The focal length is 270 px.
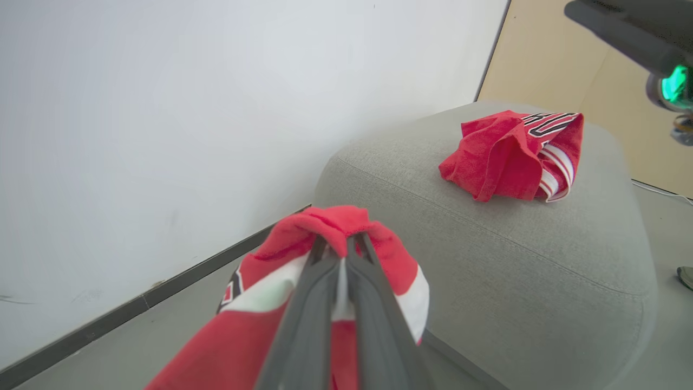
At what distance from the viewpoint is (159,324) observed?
1.603 feet

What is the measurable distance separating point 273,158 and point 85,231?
14.09 inches

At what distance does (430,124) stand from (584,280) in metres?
0.41

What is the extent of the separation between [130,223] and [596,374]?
70.1 cm

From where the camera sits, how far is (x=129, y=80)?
357 mm

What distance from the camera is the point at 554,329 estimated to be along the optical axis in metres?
0.30

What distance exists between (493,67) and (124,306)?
6.560 ft

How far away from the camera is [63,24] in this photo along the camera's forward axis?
283 mm

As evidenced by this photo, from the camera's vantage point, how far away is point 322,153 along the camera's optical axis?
0.76 m

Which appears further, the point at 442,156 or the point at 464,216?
the point at 442,156

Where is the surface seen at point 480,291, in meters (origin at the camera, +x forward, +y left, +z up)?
(0.349, -0.178, -0.141)

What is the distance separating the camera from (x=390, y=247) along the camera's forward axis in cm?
10.2

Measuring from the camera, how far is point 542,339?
314 mm

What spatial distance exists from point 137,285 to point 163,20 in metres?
0.47

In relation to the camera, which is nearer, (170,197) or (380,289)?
(380,289)

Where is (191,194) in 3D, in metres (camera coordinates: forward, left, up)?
(0.502, 0.298, -0.015)

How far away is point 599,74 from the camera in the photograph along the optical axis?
4.330 ft

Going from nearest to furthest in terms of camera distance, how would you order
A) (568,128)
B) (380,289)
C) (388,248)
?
(380,289), (388,248), (568,128)

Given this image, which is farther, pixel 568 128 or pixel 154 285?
pixel 154 285

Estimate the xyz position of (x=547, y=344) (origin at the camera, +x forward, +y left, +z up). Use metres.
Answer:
(0.312, -0.246, -0.194)

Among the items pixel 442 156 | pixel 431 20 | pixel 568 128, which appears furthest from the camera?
pixel 431 20

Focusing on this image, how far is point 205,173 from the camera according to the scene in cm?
50.7

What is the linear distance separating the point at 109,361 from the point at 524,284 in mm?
656
